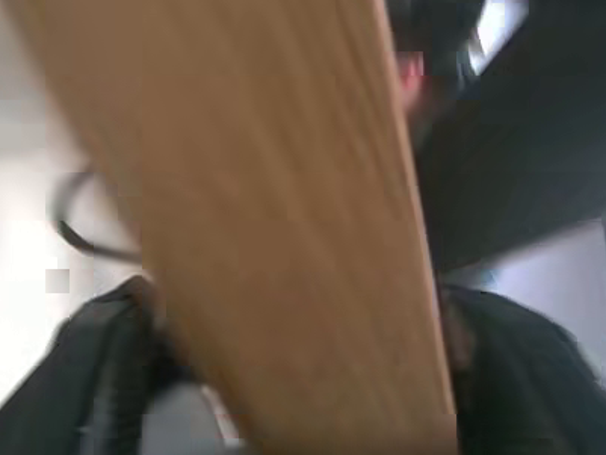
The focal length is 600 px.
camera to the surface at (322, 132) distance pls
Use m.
Estimated at 0.066 meters.

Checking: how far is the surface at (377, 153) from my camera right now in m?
Its depth is about 0.067 meters.

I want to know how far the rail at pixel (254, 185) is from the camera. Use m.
The rail at pixel (254, 185) sits about 0.069 meters away.

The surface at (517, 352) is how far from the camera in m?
I'd say 0.076 meters.

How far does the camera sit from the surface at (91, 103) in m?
Approximately 0.066 meters.

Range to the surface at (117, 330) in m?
Around 0.081 meters.

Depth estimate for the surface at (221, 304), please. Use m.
I'd estimate 0.076 meters.

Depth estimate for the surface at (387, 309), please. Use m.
0.074 meters, roughly.

